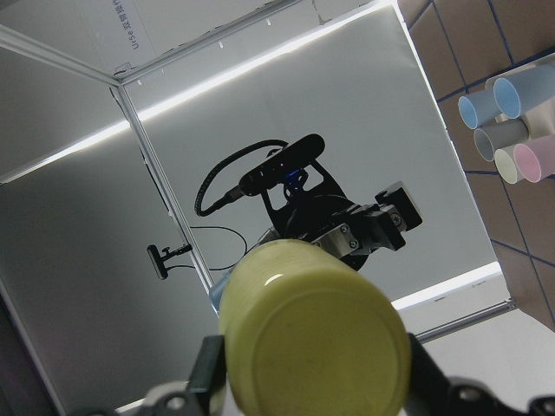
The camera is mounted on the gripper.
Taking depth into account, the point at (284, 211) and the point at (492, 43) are 70.9 centimeters apart.
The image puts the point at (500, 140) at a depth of 85.1 centimeters.
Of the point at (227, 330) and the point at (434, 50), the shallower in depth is the point at (227, 330).
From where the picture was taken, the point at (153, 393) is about 11.1 centimeters away.
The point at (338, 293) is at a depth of 12.4 centimeters.
